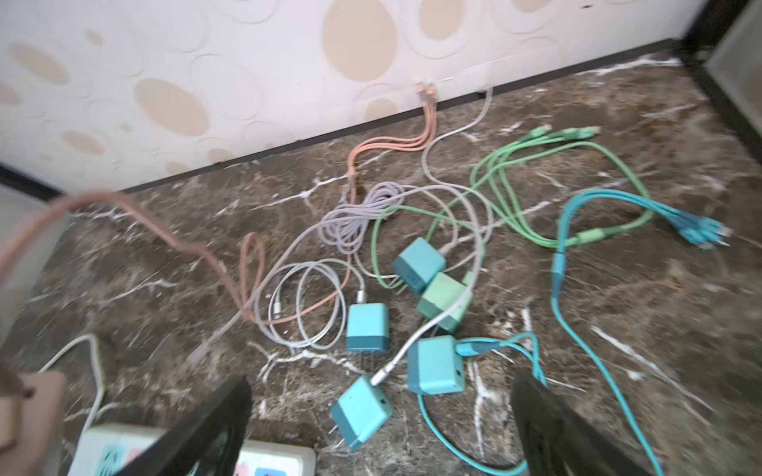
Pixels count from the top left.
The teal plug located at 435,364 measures 5.0cm across.
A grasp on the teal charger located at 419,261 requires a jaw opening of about 4.7cm.
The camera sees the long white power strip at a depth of 30.3cm.
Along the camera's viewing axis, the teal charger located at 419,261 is 28.4cm out.
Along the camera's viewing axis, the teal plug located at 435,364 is 23.5cm out.
